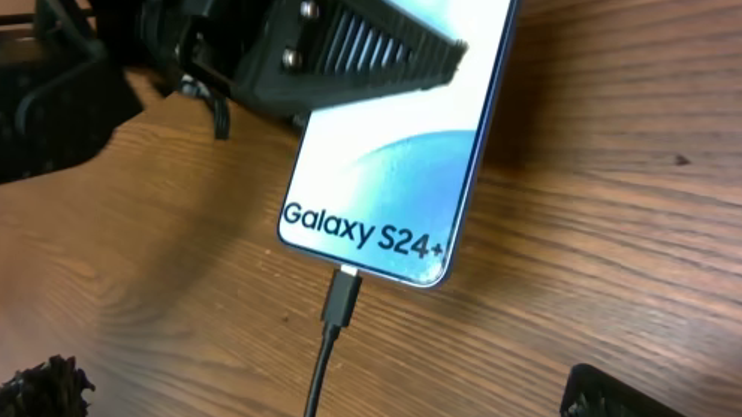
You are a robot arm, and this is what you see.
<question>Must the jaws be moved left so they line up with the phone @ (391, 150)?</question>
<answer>no</answer>
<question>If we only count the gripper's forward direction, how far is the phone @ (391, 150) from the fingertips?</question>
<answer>10.5 cm</answer>
